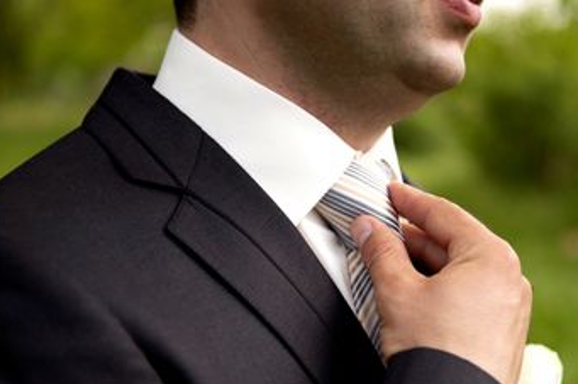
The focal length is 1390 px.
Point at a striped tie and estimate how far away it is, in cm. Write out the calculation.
Pixel: (341, 217)
Endpoints: (356, 161), (378, 351)
Span in the image = √((378 - 356)² + (351 - 161)²) = 191 px
Actual span ≈ 16.1 cm
Depth = focal length · actual span / span in the image = 1390 · 16.1 / 191 = 117.2 cm
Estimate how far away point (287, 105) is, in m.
1.175
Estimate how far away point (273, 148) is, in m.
1.157
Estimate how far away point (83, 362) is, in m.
0.979
